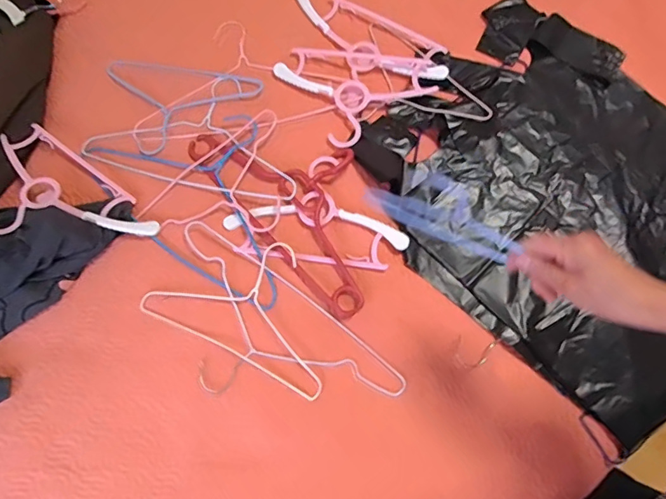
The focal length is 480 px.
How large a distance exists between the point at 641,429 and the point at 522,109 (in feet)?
1.701

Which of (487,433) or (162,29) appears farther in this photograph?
(162,29)

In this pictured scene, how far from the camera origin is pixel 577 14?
0.927 meters

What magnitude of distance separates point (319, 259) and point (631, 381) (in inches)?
18.80

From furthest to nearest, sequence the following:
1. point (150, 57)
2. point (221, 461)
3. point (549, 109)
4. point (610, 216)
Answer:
point (150, 57) > point (549, 109) > point (610, 216) > point (221, 461)

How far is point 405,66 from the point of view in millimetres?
819

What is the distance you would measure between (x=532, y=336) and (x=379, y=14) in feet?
2.052

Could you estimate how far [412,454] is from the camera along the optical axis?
0.652 m

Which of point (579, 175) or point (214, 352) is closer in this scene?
point (214, 352)

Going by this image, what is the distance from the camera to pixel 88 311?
27.76 inches

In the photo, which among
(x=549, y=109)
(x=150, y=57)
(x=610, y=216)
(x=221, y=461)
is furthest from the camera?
(x=150, y=57)

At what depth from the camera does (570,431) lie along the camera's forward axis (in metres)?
0.665

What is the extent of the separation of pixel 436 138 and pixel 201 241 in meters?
0.412

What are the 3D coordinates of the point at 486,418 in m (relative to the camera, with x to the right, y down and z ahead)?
(0.212, 0.233, 0.661)

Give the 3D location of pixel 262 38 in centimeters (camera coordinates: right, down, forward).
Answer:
(-13.3, -40.0, 90.4)

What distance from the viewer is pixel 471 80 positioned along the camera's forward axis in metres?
0.831

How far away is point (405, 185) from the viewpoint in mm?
759

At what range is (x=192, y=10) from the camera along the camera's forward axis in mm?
932

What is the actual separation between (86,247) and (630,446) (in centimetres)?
83.0

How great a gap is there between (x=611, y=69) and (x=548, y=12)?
0.174m

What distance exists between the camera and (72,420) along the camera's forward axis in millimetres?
659

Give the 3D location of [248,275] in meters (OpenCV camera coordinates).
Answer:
(-0.127, 0.040, 0.714)

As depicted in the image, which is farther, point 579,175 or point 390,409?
point 579,175
